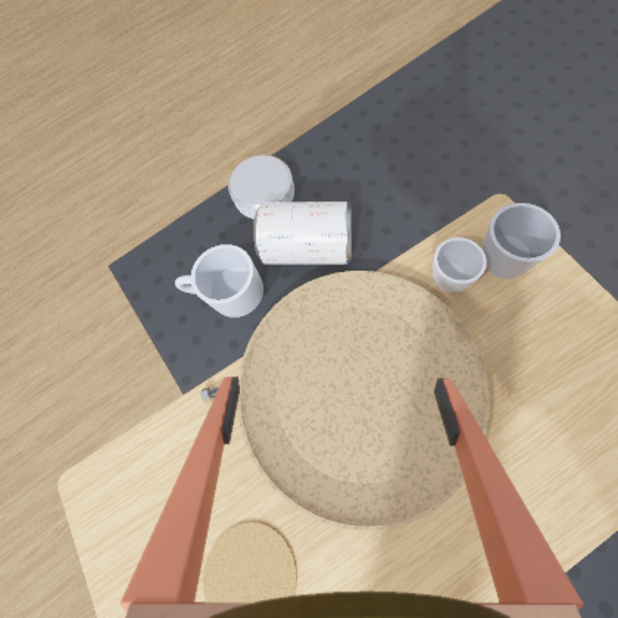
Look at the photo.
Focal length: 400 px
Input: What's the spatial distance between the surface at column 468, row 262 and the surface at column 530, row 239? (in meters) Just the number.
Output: 0.079
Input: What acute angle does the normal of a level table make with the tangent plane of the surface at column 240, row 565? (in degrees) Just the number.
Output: 90
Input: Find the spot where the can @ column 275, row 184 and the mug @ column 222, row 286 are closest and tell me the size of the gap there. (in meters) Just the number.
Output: 0.068
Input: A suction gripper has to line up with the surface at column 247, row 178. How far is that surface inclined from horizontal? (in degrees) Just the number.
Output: 0
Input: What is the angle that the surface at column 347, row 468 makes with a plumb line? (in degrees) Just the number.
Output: 90
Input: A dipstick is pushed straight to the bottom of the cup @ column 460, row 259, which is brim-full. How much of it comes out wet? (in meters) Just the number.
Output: 0.047
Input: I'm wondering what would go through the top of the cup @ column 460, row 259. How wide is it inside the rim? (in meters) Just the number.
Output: 0.048
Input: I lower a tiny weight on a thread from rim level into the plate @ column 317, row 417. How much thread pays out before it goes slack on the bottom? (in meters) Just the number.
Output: 0.022
